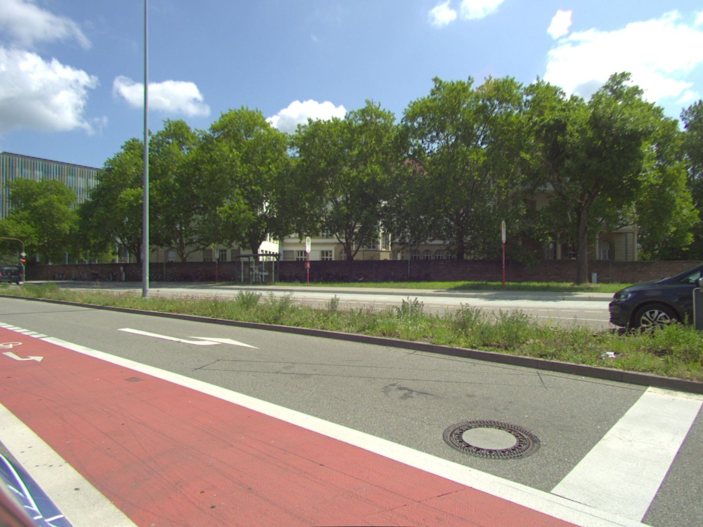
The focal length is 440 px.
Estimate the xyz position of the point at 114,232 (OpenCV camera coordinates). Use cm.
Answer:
(-2774, -353, 5236)

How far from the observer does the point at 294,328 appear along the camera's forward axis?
9140 mm

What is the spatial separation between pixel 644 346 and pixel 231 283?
124 ft

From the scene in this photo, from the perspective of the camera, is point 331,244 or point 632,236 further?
point 331,244

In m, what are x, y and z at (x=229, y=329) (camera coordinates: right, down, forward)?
(-2.76, 1.46, 10.06)

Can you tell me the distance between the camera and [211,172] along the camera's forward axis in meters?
42.9

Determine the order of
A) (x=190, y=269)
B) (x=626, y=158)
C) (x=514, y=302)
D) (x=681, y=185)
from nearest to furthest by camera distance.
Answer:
(x=514, y=302) → (x=626, y=158) → (x=681, y=185) → (x=190, y=269)

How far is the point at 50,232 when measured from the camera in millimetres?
68098

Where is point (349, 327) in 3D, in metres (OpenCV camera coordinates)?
(-0.04, 1.25, 8.75)

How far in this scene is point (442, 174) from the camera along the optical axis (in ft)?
115

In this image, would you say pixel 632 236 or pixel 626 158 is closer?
pixel 626 158

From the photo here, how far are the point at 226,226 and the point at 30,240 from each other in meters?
42.9

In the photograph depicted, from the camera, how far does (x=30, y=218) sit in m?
66.6

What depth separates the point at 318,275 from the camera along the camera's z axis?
4555 cm

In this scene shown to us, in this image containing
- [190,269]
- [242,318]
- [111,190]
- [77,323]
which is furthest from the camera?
[111,190]

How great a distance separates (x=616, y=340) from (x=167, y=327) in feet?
30.9

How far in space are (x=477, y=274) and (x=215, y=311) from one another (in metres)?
33.7

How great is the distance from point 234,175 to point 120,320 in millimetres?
31601

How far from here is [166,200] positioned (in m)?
43.2

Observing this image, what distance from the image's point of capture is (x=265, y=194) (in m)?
51.7

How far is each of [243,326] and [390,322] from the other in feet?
12.2

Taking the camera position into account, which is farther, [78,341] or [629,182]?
[629,182]

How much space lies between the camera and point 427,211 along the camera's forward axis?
37.3m
